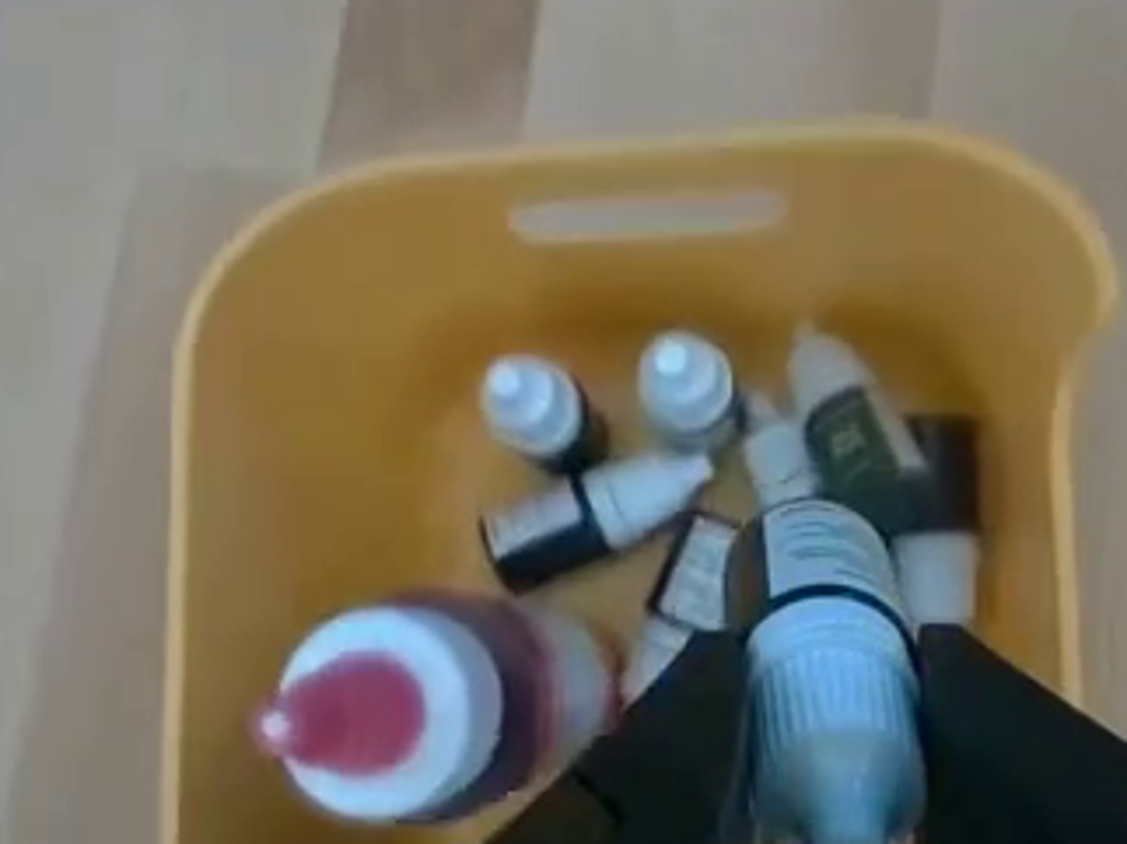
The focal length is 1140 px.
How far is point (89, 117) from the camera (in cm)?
26.8
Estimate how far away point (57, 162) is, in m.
0.267
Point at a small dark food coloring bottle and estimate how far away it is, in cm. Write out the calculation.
Position in the image: (586, 520)
Edges: (492, 559), (710, 463)
Size in pixels = √((710 - 492)² + (559 - 463)²) = 238 px
Real size ≈ 4.7 cm
Distance = focal length × real size / size in pixels = 1140 × 4.7 / 238 = 22.5 cm
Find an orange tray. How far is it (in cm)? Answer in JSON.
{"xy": [890, 229], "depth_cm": 19.0}
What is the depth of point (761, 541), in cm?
11.9
